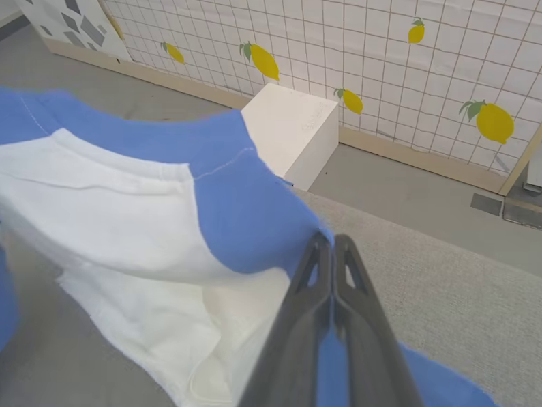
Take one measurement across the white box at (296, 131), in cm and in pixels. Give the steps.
Actual size ≈ 24.5 cm
Opposite edges: (251, 100), (330, 154)
Apparent size = √((330 - 251)² + (154 - 100)²) = 96 px
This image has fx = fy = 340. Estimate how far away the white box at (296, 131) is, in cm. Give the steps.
Depth = focal length · actual size / apparent size = 340 · 24.5 / 96 = 86.8 cm
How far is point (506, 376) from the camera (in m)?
0.28
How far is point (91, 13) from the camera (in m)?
1.02
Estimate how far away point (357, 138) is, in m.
0.90
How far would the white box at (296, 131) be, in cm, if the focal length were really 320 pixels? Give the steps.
Depth = focal length · actual size / apparent size = 320 · 24.5 / 96 = 81.7 cm
